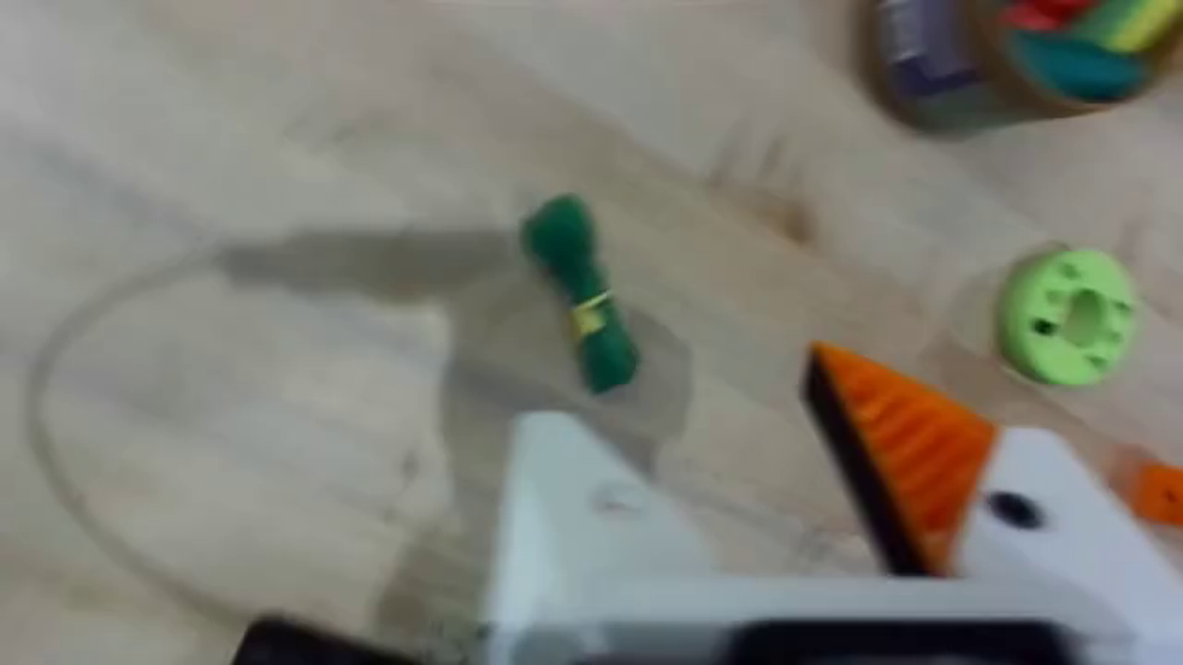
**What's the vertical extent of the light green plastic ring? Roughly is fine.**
21 millimeters.

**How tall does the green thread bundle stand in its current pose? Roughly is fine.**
22 millimeters.

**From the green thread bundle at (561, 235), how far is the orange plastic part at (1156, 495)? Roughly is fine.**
456 millimeters.

